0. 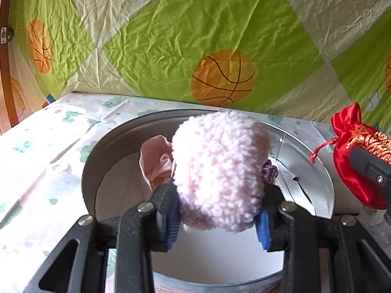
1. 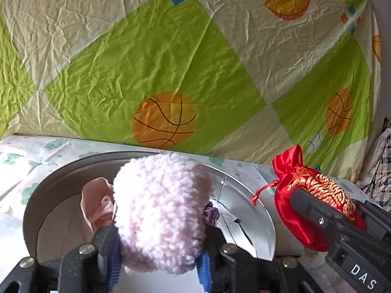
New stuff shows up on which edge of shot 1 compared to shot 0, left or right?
right

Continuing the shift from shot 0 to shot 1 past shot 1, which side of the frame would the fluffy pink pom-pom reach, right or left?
left

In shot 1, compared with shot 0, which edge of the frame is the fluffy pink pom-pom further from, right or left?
right

